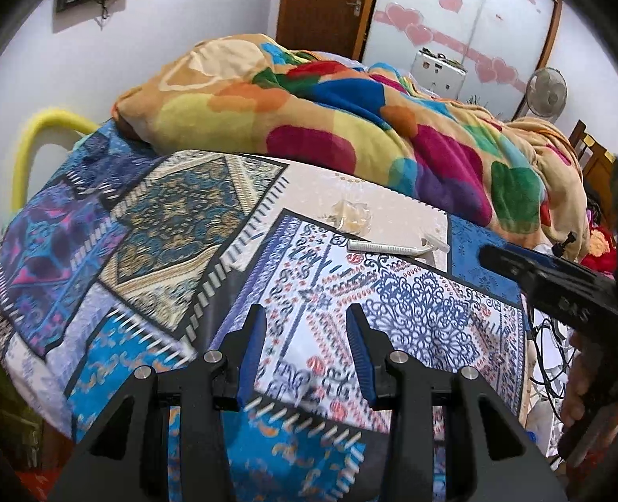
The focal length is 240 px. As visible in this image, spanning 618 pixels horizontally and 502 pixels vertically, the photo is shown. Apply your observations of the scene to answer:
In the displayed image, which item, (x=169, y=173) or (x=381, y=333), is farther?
(x=169, y=173)

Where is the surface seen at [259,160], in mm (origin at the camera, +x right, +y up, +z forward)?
(-66, 123, 307)

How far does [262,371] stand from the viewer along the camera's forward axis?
0.165 m

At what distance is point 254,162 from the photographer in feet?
0.994

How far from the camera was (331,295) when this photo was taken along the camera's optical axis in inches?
8.20

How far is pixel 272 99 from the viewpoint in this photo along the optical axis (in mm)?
334

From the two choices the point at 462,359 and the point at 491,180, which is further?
the point at 491,180

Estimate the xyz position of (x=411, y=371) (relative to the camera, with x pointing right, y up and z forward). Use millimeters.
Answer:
(34, -40, 69)

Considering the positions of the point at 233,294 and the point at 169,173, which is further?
the point at 169,173

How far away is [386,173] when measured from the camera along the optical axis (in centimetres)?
34.2

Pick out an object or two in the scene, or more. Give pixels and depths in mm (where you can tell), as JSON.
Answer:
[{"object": "patchwork bedspread", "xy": [179, 240], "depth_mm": 223}, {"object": "colourful blanket", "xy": [345, 113], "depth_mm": 346}, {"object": "wooden door", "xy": [322, 23]}]

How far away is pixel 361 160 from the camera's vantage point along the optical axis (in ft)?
1.118

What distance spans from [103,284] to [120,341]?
0.069 m

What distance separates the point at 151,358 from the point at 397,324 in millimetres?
213

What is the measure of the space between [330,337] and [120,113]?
60.7cm

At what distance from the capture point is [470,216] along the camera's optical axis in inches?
12.73

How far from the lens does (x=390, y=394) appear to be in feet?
0.212

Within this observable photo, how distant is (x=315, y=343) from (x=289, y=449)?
0.089 metres
